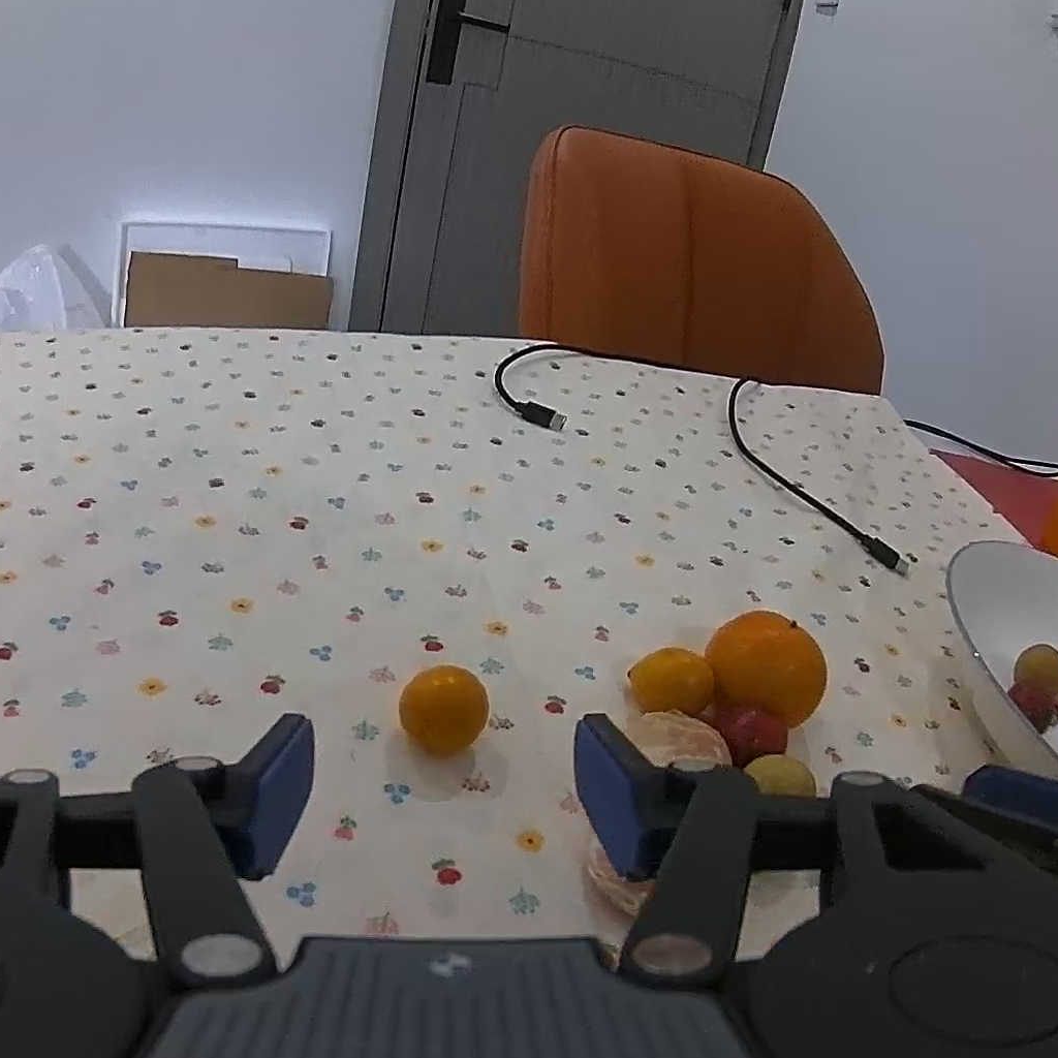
Q1. If someone pokes the left side of the small round orange citrus fruit at x=442, y=705 from the camera's perspective, does it slide closer or farther with respect to the small brownish-green round fruit at x=1038, y=667?
A1. Closer.

Q2. If a visual-servo error is the small round orange citrus fruit at x=442, y=705's pixel position minus the small brownish-green round fruit at x=1038, y=667's, does the x part of that error point left or right?
A2. Left.

Q3. Suppose the picture is shown in a mirror. Does the wide white ceramic plate at x=1016, y=597 then appear on the left?
A3. Yes.

